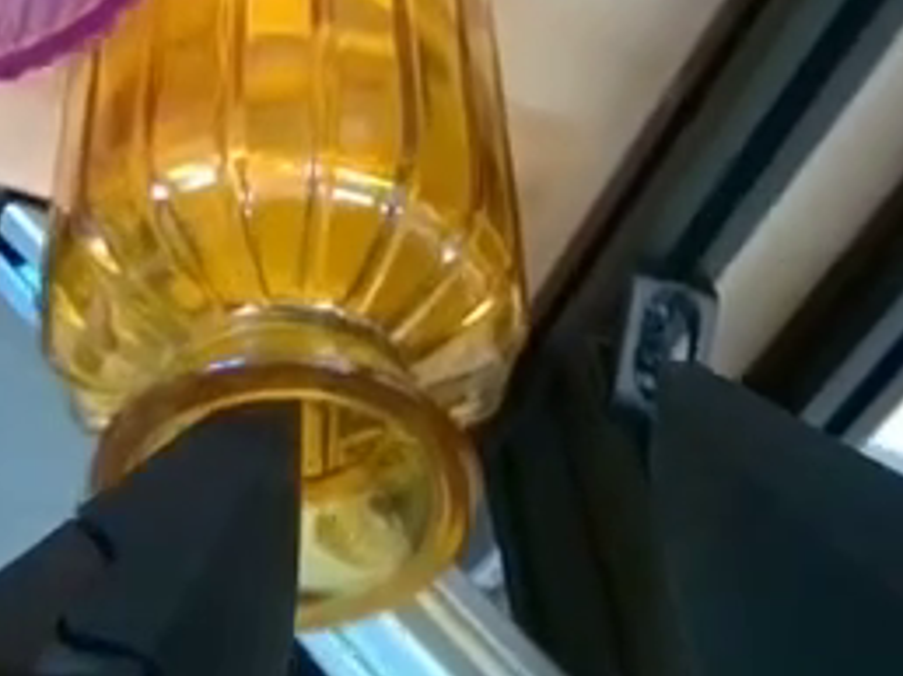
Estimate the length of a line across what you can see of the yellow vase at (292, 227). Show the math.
Physical span: about 5.2 cm
Edges: (53, 206), (520, 248)
Span in the image = sqrt((520 - 53)^2 + (248 - 206)^2) = 469 px
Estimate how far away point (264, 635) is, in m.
0.084
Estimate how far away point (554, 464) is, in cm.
21.2
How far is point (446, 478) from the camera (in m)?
0.113
